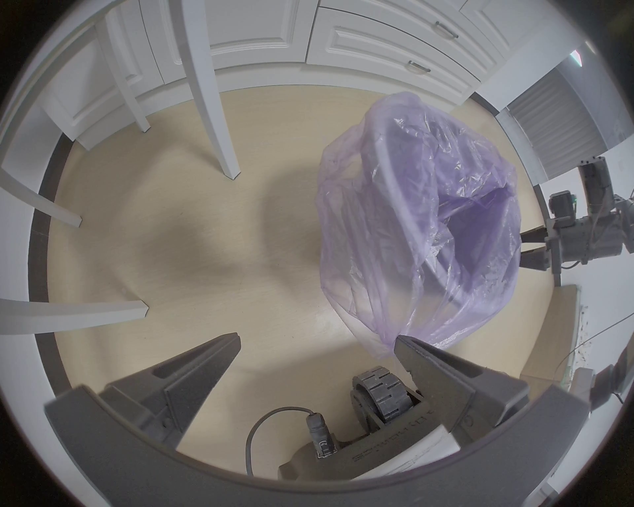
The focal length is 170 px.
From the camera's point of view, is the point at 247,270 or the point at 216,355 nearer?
the point at 216,355

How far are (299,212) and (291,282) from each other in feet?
0.450

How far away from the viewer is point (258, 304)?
289 mm

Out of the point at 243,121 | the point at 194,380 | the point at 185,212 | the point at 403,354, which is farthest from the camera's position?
the point at 243,121

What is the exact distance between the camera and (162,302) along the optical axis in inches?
9.81

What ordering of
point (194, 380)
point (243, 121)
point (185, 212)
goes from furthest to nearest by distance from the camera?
point (243, 121) → point (185, 212) → point (194, 380)

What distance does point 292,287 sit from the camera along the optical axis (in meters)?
0.307

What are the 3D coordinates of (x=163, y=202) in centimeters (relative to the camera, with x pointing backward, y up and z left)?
(-27.7, 10.9, 32.4)

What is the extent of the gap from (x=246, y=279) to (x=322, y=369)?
0.729 feet

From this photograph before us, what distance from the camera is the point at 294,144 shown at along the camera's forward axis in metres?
0.362

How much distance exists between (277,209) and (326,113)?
13.51 inches

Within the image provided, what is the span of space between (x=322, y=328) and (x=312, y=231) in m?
0.186

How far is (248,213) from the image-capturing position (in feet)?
1.024

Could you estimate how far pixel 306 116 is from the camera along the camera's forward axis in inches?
15.27

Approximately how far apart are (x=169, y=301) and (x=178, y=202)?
0.198 meters

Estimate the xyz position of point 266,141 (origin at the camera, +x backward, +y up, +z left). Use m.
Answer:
(-0.349, 0.266, 0.118)

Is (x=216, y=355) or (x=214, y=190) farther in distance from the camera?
(x=214, y=190)

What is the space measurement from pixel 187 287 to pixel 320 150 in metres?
0.412

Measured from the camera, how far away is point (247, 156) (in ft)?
1.094

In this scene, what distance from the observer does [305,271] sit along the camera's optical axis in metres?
0.317

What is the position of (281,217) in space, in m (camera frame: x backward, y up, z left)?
(-0.325, 0.073, 0.068)

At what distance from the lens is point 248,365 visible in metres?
0.266

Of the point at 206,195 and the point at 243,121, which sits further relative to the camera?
the point at 243,121
